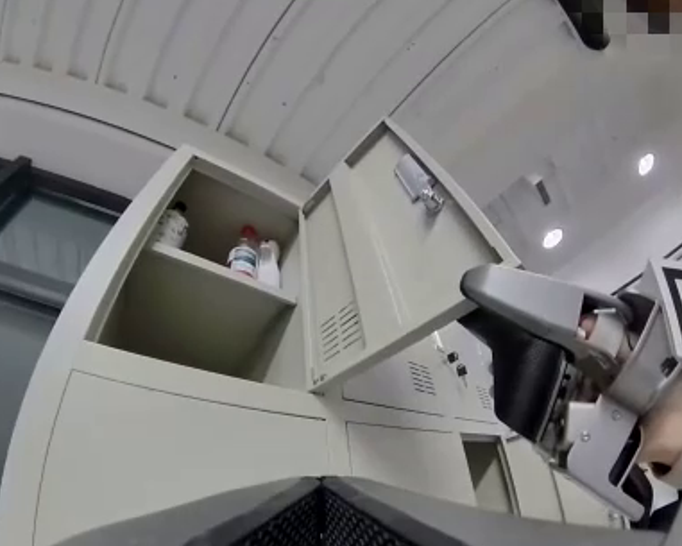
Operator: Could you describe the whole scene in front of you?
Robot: A bank of pale metal lockers stands under a light ceiling, with one upper door swung open to show a few bottles on a shelf. A metal and black gripper reaches in from the right near the edge of that door. Round ceiling lights shine on the right, and a dark-framed glass panel is on the left.
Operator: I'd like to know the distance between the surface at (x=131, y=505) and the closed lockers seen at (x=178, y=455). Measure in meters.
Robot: 0.055 meters.
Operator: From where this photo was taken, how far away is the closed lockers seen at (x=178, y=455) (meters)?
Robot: 0.162 meters.
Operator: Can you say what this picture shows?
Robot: A gripper is beside the open door of a pale metal locker that has a few bottles on its shelf.
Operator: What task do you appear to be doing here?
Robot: Opening or closing a locker door
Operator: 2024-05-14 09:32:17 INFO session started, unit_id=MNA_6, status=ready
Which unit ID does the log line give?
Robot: The unit ID in the log line is MNA_6.
